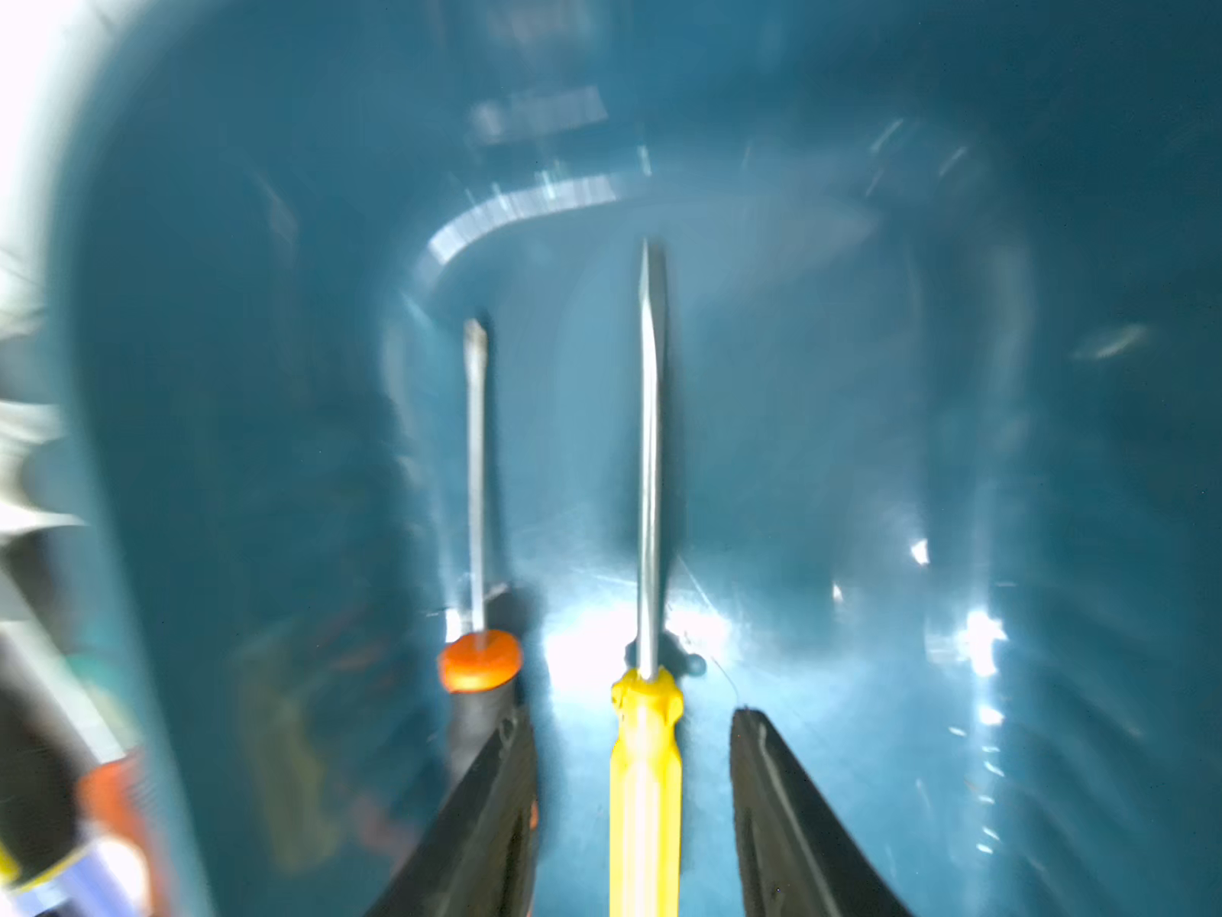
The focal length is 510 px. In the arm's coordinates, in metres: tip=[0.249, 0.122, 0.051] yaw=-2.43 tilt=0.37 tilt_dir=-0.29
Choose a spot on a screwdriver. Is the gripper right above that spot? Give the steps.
Screwdriver: pixel (646, 772)
Spot straight below the gripper: (657, 649)
Gap right in the image ≈ -0.001 m
Gap up in the image ≈ -0.024 m
Image right, in the arm's axes = (cos(yaw), sin(yaw)) = (cos(-2.43), sin(-2.43)) = (-0.757, -0.653)
Image up, in the arm's axes = (-sin(yaw), cos(yaw)) = (0.653, -0.757)
Move = gap right * image right + gap up * image up = -0.001 * (-0.757, -0.653) + (-0.024) * (0.653, -0.757) = (-0.015, 0.019) m
Target = tip + move = (0.249, 0.122) + (-0.015, 0.019) = (0.234, 0.141) m
Distance to move = sqrt((-0.015)^2 + 0.019^2) = 0.024 m
Lined up (within 0.02 m)? 0.024 >= 0.02, so no
